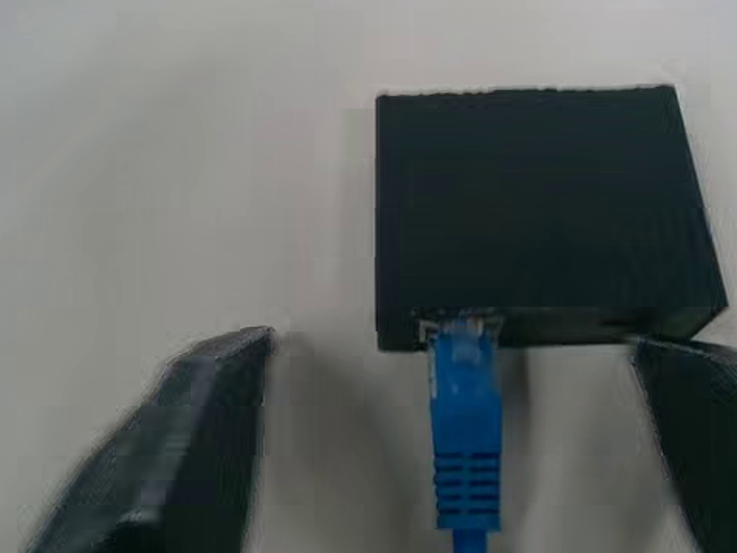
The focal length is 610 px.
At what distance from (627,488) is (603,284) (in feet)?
0.112

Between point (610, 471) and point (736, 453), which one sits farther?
point (610, 471)

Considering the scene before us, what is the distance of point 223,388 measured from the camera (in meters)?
0.078

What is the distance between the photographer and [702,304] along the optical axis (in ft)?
0.293

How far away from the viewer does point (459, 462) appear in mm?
84

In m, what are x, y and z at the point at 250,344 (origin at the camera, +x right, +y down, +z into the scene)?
(-0.017, 0.010, 0.092)

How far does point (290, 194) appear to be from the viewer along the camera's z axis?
0.121m

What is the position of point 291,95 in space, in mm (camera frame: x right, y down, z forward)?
(-16, -38, 131)

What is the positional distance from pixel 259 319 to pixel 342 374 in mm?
18

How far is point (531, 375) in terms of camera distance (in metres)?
0.105

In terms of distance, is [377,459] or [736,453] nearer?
[736,453]

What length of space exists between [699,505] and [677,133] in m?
0.062

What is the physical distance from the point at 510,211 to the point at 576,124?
2.2 cm

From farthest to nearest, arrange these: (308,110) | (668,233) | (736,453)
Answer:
(308,110)
(668,233)
(736,453)

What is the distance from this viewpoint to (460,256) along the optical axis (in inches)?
3.74

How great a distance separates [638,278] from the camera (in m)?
0.092

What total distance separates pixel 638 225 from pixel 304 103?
7.2 cm

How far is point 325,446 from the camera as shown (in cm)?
10.1

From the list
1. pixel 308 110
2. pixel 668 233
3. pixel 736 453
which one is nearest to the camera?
pixel 736 453

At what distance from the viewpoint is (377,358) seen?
0.349ft

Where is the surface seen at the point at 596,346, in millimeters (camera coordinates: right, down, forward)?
(41, 12, 106)

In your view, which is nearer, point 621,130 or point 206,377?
point 206,377
